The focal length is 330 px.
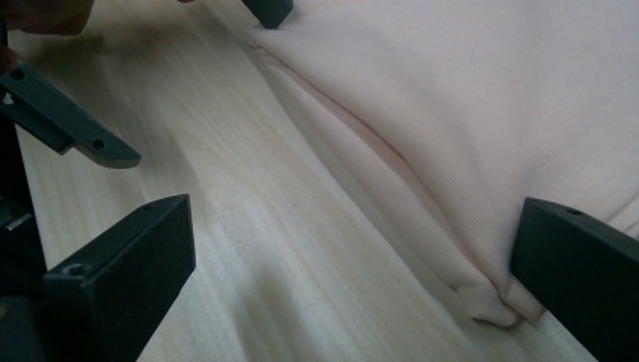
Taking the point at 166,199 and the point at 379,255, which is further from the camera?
the point at 379,255

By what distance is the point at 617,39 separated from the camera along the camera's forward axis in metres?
0.112

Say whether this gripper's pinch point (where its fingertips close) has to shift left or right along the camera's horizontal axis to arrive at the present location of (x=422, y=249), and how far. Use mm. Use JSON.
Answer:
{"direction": "right", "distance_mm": 23}

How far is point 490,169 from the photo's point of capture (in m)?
0.094

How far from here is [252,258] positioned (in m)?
0.116

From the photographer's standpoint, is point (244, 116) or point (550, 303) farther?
point (244, 116)

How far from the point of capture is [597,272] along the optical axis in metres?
0.062

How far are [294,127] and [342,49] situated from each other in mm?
38

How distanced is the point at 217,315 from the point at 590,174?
12.1 cm

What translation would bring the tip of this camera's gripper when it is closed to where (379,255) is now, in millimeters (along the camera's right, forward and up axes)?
(11, -5, -18)

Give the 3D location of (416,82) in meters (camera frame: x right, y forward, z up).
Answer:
(0.034, 0.115, 0.035)

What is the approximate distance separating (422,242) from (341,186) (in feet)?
0.127

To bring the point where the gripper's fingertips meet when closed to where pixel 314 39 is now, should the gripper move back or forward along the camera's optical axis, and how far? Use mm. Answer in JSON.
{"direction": "forward", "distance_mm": 33}

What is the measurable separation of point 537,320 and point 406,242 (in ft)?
0.133

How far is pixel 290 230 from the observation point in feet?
0.388

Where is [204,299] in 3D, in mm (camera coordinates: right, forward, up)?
(-39, 112, -41)

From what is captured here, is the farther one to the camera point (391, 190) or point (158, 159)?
point (158, 159)

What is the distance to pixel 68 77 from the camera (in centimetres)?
18.7

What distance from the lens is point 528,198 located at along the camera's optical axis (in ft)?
0.261

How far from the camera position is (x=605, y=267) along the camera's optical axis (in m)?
0.060

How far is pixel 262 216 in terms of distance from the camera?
12.3 cm

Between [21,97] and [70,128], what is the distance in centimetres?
1.4

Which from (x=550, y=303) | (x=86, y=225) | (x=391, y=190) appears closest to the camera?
(x=550, y=303)

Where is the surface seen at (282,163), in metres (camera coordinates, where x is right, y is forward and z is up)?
(-0.015, 0.132, 0.007)

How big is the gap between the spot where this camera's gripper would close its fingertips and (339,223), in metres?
0.009

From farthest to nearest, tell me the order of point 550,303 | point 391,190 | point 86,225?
point 86,225
point 391,190
point 550,303

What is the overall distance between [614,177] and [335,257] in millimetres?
84
